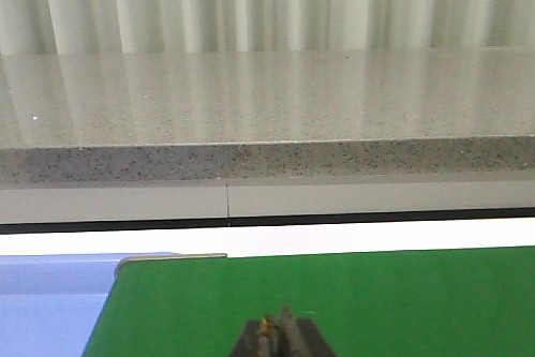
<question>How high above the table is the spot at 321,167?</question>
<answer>Around 2.5 inches</answer>
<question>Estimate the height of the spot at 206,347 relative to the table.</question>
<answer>Around 2.5 inches</answer>
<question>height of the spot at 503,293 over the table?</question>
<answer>Around 2.5 inches</answer>
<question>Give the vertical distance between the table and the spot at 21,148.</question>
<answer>Around 3.6 inches</answer>
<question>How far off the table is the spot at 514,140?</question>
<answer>Around 3.4 inches</answer>
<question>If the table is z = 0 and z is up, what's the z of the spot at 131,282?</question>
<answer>Around 2.6 inches</answer>
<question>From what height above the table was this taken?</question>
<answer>Around 10.1 inches</answer>
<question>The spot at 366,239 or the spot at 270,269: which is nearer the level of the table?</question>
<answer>The spot at 366,239</answer>
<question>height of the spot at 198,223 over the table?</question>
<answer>Around 0.0 inches</answer>
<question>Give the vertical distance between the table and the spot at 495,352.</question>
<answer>Around 2.5 inches</answer>
